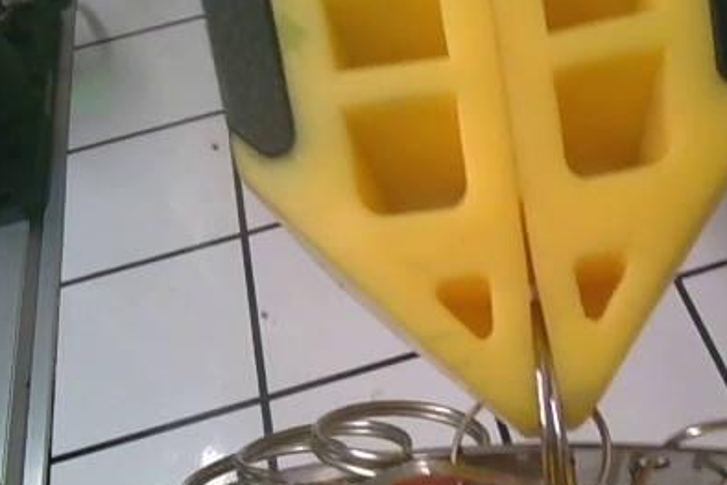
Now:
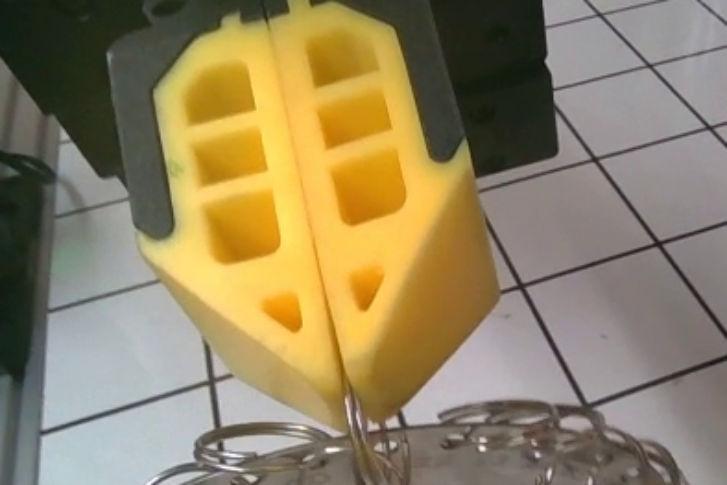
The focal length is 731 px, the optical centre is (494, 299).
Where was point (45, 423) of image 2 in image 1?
[65, 274]
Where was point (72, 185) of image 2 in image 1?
[92, 12]
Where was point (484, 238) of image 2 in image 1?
moved
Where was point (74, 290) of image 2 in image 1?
[98, 129]
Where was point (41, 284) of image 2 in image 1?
[60, 123]
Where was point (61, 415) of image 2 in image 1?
[83, 266]
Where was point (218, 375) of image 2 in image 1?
[254, 228]
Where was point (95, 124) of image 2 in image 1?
moved
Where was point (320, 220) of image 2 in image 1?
moved
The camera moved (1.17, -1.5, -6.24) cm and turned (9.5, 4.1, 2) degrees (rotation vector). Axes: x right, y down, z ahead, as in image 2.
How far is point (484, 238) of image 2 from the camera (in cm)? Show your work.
Same point in image 1: it moved, so can't triangulate
Estimated depth ≈ 11.5 cm
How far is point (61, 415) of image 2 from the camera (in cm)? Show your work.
Same point in image 1: (83, 266)
Lens distortion: small
Without the rotation = (83, 266) rotated by (-9.5, -4.1, -2) degrees = (9, 405)
Shift in x = 9 − 61 = -52 px
Pixels from centre = 9 − 494 = -485 px
Depth = (focal length × move right − pixels from centre × move ahead) / shift = (731 × 1.17 − (-485) × (-6.24)) / (-52) = (855.27 − 3026.4) / (-52) = -2171.13 / (-52) = 41.8 cm
